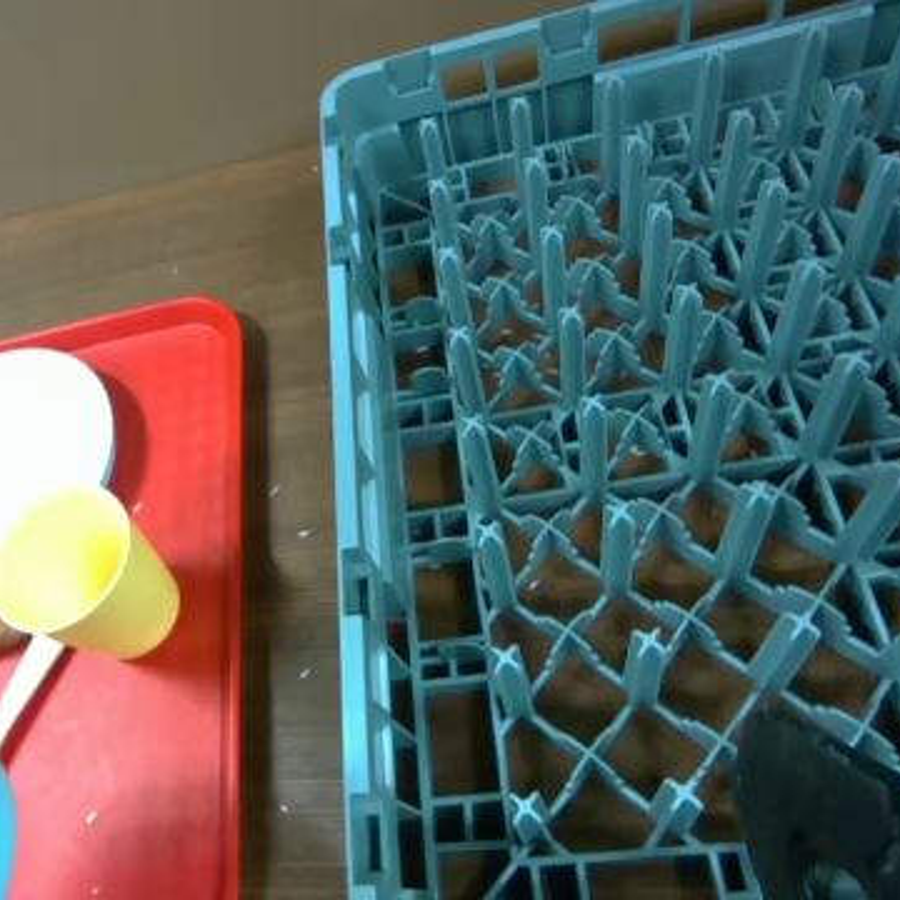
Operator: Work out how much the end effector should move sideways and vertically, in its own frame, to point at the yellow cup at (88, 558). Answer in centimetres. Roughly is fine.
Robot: left by 14, down by 15
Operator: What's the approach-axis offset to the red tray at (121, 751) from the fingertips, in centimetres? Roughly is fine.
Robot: 25
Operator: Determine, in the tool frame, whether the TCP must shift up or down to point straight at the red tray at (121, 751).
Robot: down
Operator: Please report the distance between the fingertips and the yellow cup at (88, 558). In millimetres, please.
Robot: 349
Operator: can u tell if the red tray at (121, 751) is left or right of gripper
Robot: left
